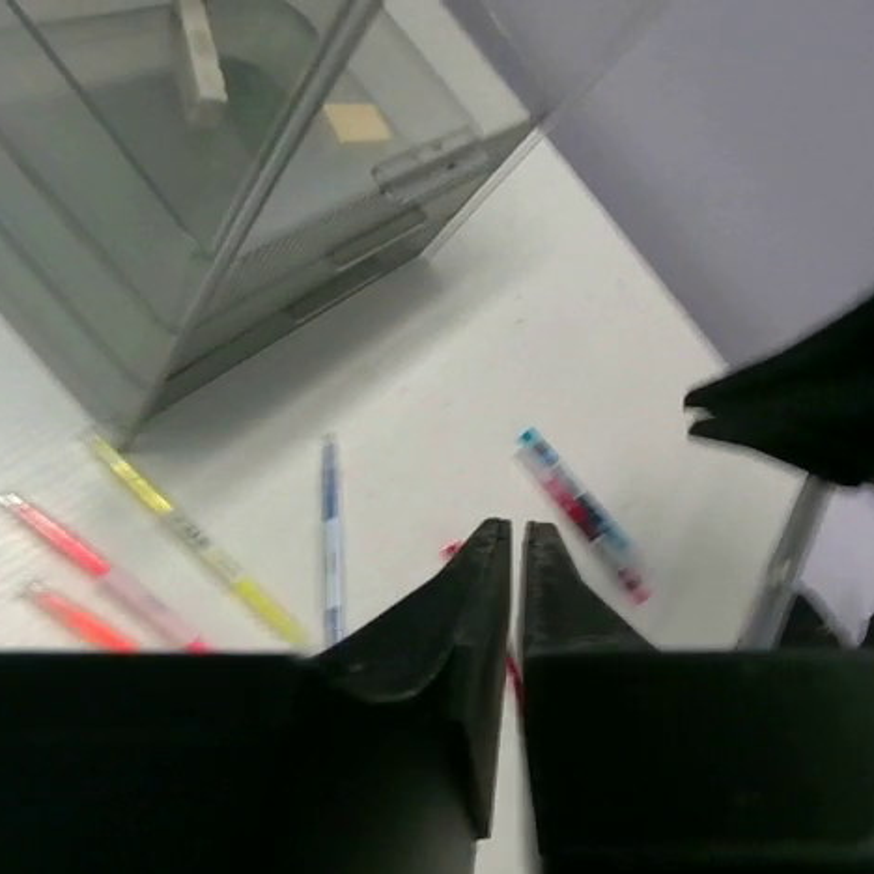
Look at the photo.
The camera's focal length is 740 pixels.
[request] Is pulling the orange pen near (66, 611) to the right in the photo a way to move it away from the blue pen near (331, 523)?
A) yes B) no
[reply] B) no
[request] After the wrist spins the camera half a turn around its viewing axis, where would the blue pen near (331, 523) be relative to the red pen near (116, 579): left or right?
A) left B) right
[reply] A) left
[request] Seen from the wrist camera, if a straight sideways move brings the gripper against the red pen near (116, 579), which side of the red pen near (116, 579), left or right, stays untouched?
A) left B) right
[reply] A) left
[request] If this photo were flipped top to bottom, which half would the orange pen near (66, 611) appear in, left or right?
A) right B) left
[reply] B) left
